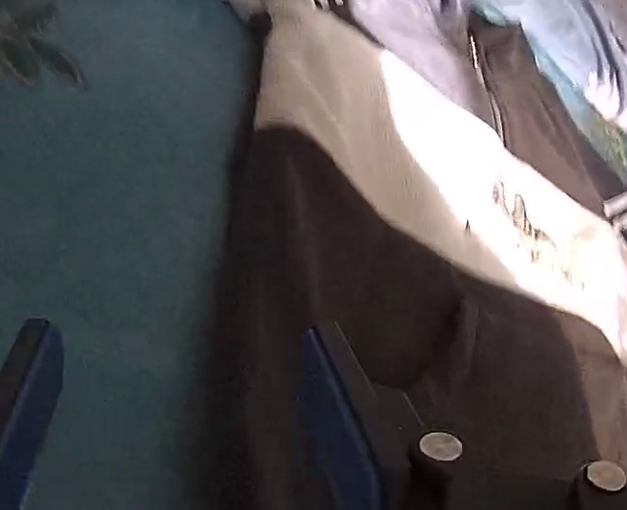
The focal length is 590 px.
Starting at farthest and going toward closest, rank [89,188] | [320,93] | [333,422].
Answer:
[320,93] > [89,188] > [333,422]

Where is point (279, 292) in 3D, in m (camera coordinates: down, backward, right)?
(0.013, -0.209, -0.012)

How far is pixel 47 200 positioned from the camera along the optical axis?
0.176 meters

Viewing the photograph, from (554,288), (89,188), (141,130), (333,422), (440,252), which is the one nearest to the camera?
(333,422)

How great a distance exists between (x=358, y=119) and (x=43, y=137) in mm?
153

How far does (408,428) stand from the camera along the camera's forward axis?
91mm

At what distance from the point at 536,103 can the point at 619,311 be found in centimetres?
19.8

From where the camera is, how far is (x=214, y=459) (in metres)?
0.181

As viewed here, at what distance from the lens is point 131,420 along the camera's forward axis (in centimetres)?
16.7

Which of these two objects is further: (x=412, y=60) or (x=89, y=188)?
(x=412, y=60)

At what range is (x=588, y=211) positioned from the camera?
0.452 meters

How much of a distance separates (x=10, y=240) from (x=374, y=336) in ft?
0.478

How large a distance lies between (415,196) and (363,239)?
0.058 m

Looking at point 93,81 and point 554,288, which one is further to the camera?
point 554,288

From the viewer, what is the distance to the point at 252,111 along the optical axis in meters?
0.265

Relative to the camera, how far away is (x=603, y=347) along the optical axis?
0.354m

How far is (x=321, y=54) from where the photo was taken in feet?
0.918

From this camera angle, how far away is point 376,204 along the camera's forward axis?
27.1cm

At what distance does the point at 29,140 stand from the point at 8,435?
0.437ft

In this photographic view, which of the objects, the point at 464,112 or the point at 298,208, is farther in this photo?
the point at 464,112

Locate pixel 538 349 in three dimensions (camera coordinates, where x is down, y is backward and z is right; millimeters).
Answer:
(54, -308, 127)

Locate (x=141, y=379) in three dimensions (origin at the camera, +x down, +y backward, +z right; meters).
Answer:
(0.040, -0.175, -0.052)

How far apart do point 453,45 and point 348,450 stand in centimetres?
41.1
